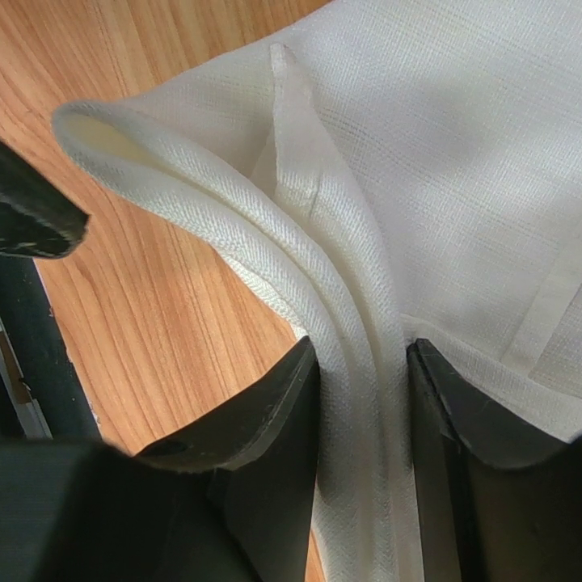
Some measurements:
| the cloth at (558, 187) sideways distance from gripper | right by 52 millimetres |
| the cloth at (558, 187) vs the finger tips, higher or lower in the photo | higher |
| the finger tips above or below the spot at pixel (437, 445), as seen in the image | above |
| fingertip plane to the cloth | 28 millimetres |
